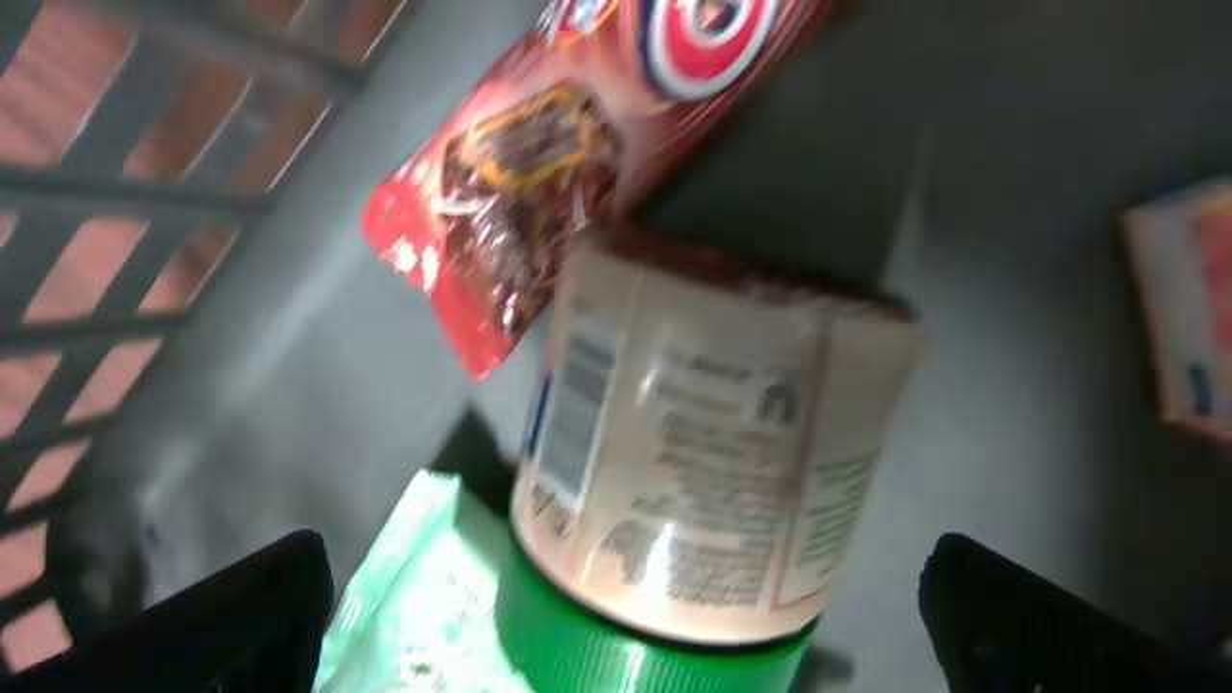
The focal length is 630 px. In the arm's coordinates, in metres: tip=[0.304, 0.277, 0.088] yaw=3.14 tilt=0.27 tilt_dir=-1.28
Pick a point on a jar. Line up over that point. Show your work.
Jar: at (703, 462)
Where the gripper would land: (616, 557)
Offset right in the image ≈ 0.013 m
Offset up in the image ≈ 0.017 m
Image right, in the arm's axes = (cos(yaw), sin(yaw)) = (cos(3.14), sin(3.14)) = (-1.000, 0.002)
Image up, in the arm's axes = (-sin(yaw), cos(yaw)) = (-0.002, -1.000)
Move = offset right * image right + offset up * image up = 0.013 * (-1.000, 0.002) + 0.017 * (-0.002, -1.000) = (-0.013, -0.017) m
New position = tip + move = (0.304, 0.277) + (-0.013, -0.017) = (0.291, 0.260) m
Length of the move = sqrt((-0.013)^2 + (-0.017)^2) = 0.021 m
Lined up to begin with (within 0.02 m)? 0.021 >= 0.02, so no
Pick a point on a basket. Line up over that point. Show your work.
Basket: at (116, 193)
Where the gripper would land: (616, 557)
Offset right in the image ≈ -0.085 m
Offset up in the image ≈ 0.056 m
Image right, in the arm's axes = (cos(yaw), sin(yaw)) = (cos(3.14), sin(3.14)) = (-1.000, 0.002)
Image up, in the arm's axes = (-sin(yaw), cos(yaw)) = (-0.002, -1.000)
Move = offset right * image right + offset up * image up = -0.085 * (-1.000, 0.002) + 0.056 * (-0.002, -1.000) = (0.085, -0.056) m
New position = tip + move = (0.304, 0.277) + (0.085, -0.056) = (0.389, 0.221) m
Length of the move = sqrt(0.085^2 + (-0.056)^2) = 0.102 m
Lined up to begin with (within 0.02 m)? 0.102 >= 0.02, so no
